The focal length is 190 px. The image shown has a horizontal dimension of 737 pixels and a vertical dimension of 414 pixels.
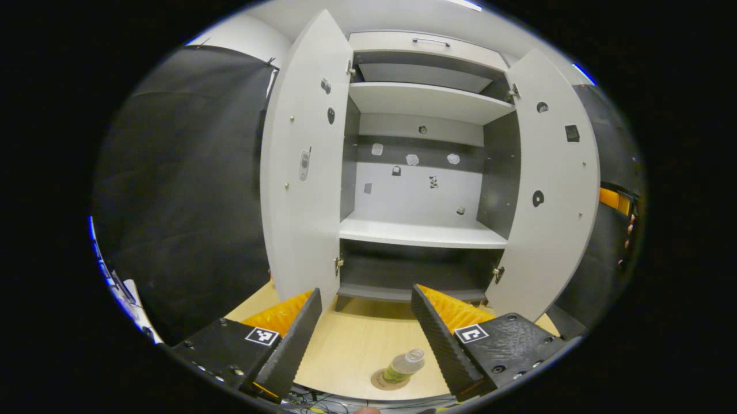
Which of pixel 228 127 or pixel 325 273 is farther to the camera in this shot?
pixel 228 127

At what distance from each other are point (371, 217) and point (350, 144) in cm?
29.0

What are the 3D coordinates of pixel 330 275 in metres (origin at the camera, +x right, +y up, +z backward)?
(-0.087, -0.172, -0.394)

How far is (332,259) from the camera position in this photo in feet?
1.32

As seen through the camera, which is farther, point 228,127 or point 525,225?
point 228,127

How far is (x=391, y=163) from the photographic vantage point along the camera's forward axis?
63.4 cm

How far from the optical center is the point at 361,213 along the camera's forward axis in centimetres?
69.3

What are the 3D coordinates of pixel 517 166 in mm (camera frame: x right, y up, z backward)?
(397, 131, -356)

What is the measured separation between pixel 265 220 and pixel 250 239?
79.1 centimetres

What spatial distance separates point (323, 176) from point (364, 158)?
1.199 feet

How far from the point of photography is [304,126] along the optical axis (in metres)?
0.22

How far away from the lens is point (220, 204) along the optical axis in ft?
2.05

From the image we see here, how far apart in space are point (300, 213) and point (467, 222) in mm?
586

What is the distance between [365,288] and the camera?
0.48 meters

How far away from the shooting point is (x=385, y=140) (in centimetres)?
61.8

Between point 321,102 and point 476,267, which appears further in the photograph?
point 476,267

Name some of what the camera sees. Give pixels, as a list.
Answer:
- bottle (404,365)
- coaster (387,380)

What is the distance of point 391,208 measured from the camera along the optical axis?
0.68 meters
